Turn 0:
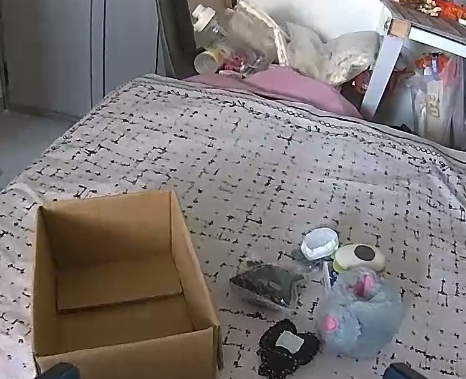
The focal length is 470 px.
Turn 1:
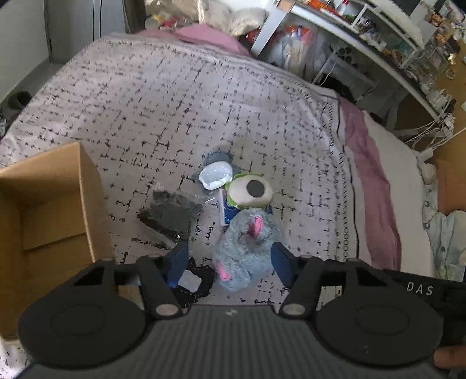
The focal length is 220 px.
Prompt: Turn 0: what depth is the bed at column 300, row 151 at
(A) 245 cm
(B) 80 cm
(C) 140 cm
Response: B

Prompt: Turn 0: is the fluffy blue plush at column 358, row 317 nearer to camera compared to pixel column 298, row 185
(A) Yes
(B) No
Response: A

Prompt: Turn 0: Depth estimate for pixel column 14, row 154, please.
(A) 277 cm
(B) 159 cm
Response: B

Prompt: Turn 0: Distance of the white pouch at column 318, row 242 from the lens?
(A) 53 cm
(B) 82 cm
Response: A

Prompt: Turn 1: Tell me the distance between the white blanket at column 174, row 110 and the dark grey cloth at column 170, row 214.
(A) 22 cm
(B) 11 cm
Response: A

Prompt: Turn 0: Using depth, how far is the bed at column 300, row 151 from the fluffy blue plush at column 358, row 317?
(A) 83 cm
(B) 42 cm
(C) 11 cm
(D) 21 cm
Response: B

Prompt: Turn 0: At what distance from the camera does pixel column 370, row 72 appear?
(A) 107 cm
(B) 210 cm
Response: A

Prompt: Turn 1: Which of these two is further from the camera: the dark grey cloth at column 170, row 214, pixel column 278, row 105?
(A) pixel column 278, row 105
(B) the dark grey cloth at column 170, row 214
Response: A

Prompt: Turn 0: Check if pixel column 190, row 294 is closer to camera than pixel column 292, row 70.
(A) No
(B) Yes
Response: B

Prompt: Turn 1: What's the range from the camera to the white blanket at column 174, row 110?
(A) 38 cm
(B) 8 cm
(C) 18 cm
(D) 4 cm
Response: A

